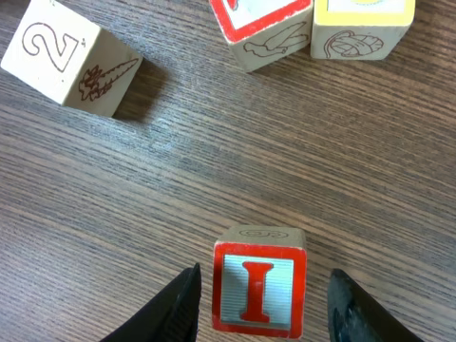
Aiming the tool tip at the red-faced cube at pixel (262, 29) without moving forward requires 0 millimeters to the left and 71 millimeters up.
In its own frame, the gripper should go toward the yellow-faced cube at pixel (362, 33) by 31 millimeters to the right and 70 millimeters up.
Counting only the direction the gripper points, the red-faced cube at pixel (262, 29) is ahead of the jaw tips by 33 millimeters.
